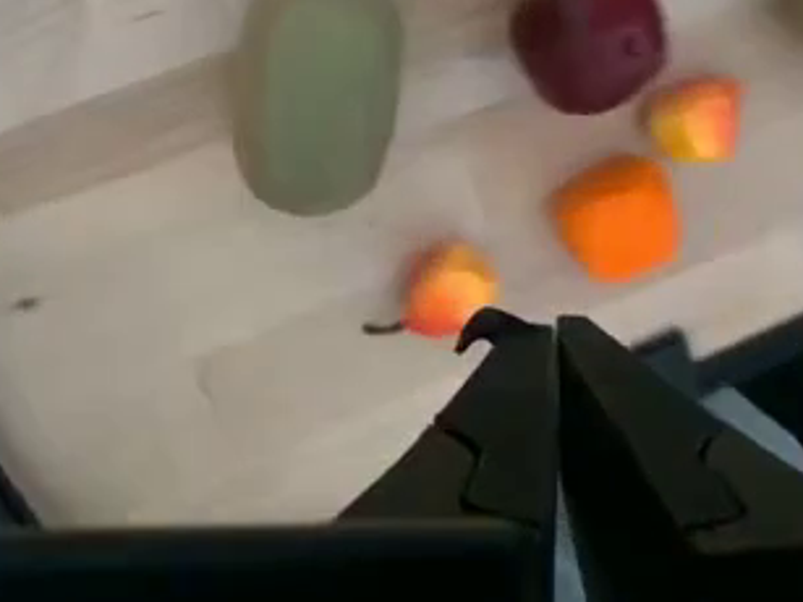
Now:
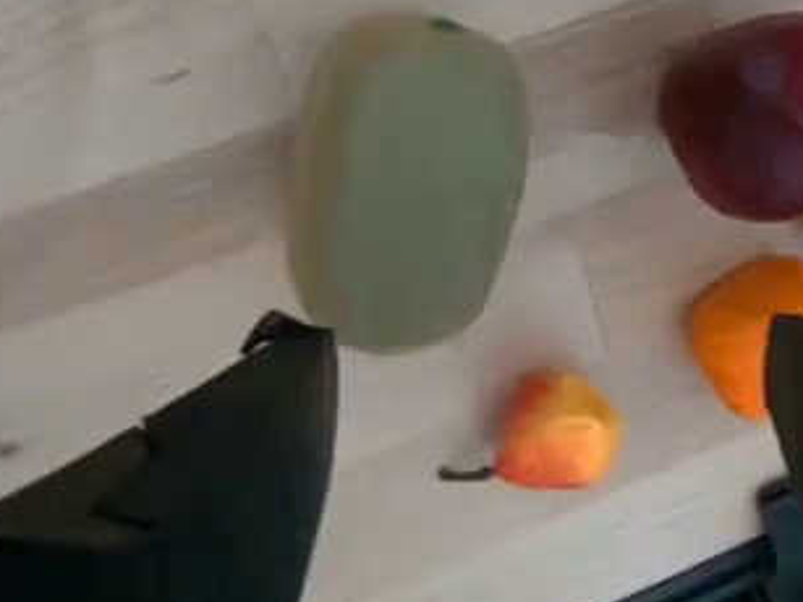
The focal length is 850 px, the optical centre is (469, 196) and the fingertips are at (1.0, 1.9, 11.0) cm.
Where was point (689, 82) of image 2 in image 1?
[527, 16]
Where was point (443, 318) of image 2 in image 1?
[342, 183]
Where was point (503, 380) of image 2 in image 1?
[409, 255]
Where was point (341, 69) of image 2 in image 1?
[265, 5]
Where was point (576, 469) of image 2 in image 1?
[460, 312]
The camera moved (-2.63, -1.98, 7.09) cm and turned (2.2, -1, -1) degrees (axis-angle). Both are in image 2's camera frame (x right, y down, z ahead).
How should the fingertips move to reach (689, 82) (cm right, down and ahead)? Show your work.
In image 1: (527, 16)
Lens distortion: small
Corrected for the turn = (527, 16) rotated by (-2.2, 1, 1) degrees = (544, 51)
Parallax in x = 544 - 689 = -145 px
Pixels from centre = 544 - 469 = 75 px
Depth = (focal length * move right - pixels from centre * move ahead) / parallax = (850 * (-2.63) - 75 * 7.09) / (-145) = (-2235.5 - 531.75) / (-145) = -2767.25 / (-145) = 19.1 cm
Right of the camera = (x - centre x) * depth / focal length = (689 - 469) * 19.1 / 850 = 4.9 cm
Down from the camera = (y - centre y) * depth / focal length = (82 - 196) * 19.1 / 850 = -2.6 cm
From the fingertips = (right, down, depth) - fingertips = (4.9, -2.6, 19.1) - (1.0, 1.9, 11.0) = (3.9, -4.5, 8.1) cm
Would closing now pinch that exact spot? no
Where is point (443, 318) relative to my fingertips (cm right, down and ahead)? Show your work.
In image 1: (342, 183)
Lens distortion: small
Corrected for the turn = (342, 183) rotated by (-2.2, 1, 1) degrees = (357, 214)
Parallax in y = 214 - 318 = -104 px
Pixels from centre = 214 - 196 = 18 px
Depth = (focal length * move down - pixels from centre * move ahead) / parallax = (850 * (-1.98) - 18 * 7.09) / (-104) = (-1683 - 127.62) / (-104) = -1810.62 / (-104) = 17.4 cm
Right of the camera = (x - centre x) * depth / focal length = (443 - 469) * 17.4 / 850 = -0.5 cm
Down from the camera = (y - centre y) * depth / focal length = (318 - 196) * 17.4 / 850 = 2.5 cm
From the fingertips = (right, down, depth) - fingertips = (-0.5, 2.5, 17.4) - (1.0, 1.9, 11.0) = (-1.5, 0.6, 6.4) cm
Would closing now pinch that exact spot? no
